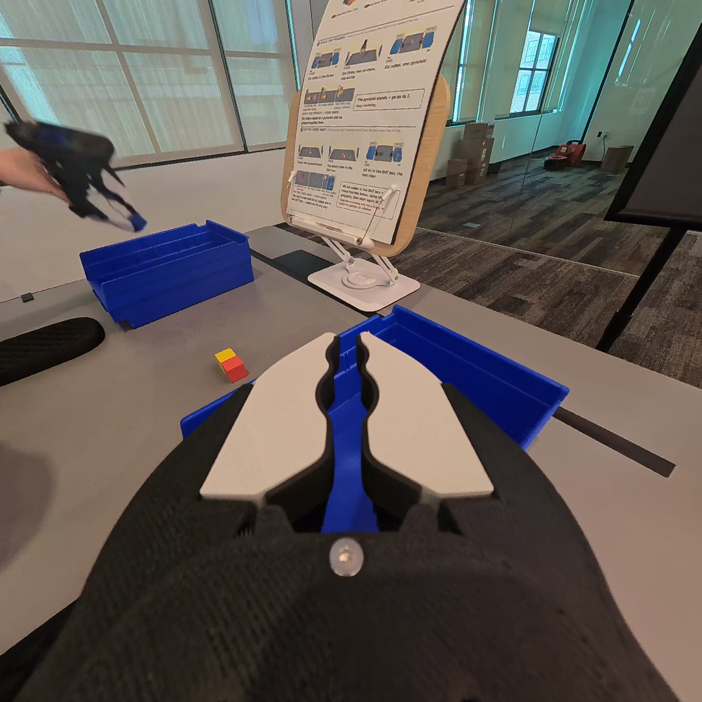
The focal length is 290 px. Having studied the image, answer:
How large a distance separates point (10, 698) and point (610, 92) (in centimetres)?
769.6

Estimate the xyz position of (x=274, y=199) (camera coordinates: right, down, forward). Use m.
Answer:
(-0.847, -1.671, 3.239)

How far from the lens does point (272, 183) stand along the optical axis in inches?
124.40

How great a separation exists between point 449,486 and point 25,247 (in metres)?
3.27

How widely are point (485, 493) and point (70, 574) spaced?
15.00 inches

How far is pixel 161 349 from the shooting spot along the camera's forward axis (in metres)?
0.51

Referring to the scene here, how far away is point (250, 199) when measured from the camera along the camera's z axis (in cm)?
307.4

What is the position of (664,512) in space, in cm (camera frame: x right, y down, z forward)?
(29.4, 15.1, 27.6)

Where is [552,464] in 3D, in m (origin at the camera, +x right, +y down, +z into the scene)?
(0.217, 0.122, 0.318)

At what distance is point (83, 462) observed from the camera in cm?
34.8

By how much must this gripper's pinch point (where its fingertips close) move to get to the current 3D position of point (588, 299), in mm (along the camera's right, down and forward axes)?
(1518, -320, 1739)

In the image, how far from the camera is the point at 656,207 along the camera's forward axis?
567 mm

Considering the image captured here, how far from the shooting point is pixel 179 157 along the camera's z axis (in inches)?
102.25

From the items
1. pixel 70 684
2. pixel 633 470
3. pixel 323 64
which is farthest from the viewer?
pixel 323 64

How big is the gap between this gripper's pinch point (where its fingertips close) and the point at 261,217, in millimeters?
3555

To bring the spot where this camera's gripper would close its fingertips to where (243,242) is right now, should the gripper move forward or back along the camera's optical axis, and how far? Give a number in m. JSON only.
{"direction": "forward", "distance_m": 0.512}

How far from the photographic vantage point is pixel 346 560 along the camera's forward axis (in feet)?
0.17

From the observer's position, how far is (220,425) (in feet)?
0.27

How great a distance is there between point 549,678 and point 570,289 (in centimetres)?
250.1

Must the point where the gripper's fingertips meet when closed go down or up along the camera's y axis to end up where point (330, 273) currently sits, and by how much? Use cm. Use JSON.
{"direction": "up", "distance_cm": 17.8}

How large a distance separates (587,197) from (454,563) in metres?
5.18

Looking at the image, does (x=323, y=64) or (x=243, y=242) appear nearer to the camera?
(x=323, y=64)

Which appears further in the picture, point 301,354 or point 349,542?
point 301,354

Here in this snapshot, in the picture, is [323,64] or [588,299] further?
[588,299]

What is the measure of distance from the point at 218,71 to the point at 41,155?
305.4cm

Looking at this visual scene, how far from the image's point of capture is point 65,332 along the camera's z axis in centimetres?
53.1

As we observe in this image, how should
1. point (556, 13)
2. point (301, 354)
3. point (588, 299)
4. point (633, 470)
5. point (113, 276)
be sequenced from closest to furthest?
point (301, 354)
point (633, 470)
point (113, 276)
point (588, 299)
point (556, 13)
